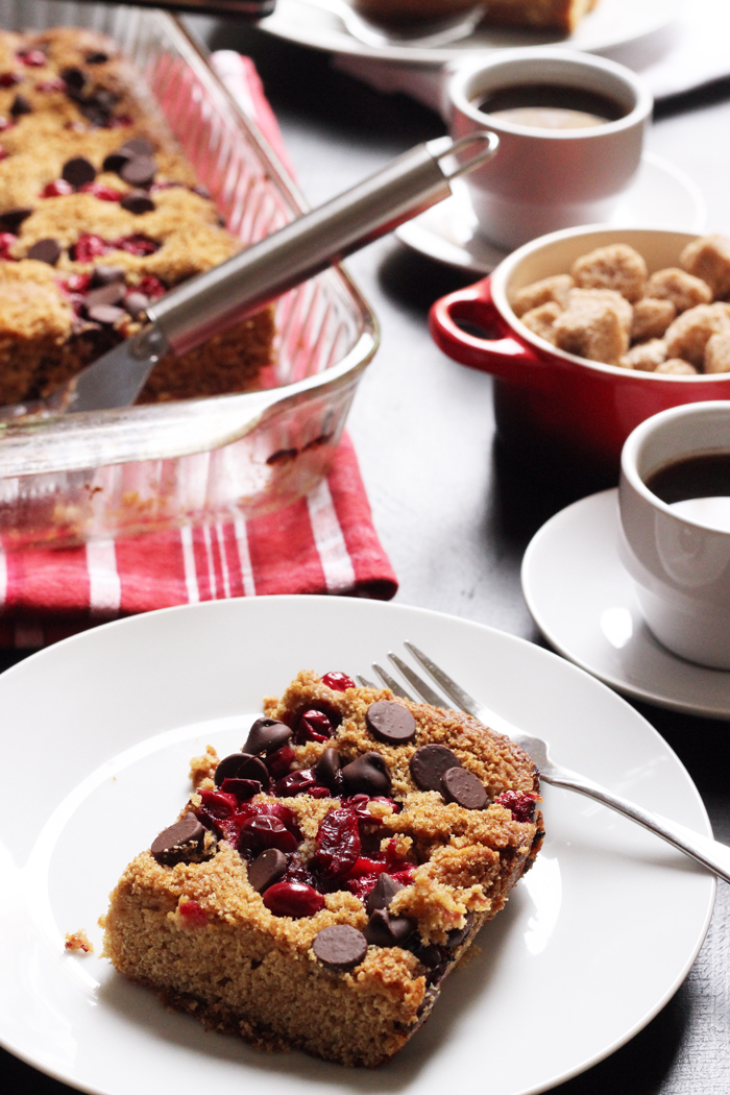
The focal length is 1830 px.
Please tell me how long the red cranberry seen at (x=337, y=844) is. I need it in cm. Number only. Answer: 1.7
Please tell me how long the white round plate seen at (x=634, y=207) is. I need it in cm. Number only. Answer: 11.7
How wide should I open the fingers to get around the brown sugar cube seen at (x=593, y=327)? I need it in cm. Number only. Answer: 2.2
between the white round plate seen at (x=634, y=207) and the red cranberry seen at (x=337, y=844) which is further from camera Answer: white round plate
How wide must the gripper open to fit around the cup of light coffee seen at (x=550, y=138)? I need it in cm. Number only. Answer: 7.5
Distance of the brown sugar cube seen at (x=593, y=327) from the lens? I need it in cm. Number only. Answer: 56.6
